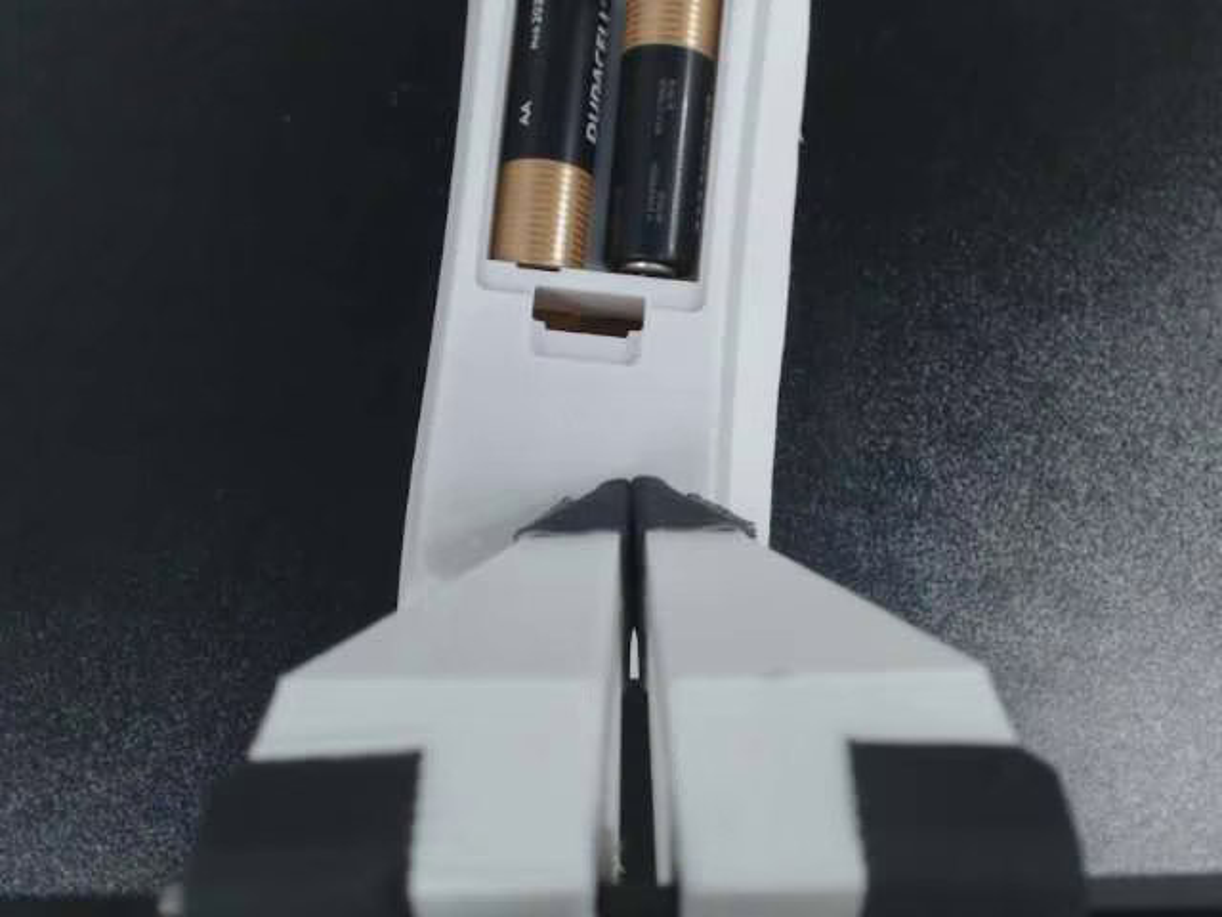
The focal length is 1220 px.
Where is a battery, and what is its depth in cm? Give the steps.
Position in the image: (562, 37)
Opposite edges: (505, 126), (598, 136)
Apparent size = sqrt((598 - 505)**2 + (136 - 126)**2) = 94 px
Actual size ~ 1.3 cm
Distance from the camera = focal length * actual size / apparent size = 1220 * 1.3 / 94 = 16.9 cm
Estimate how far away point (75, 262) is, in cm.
19.0
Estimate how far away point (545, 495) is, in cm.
15.5
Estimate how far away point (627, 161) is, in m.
0.170
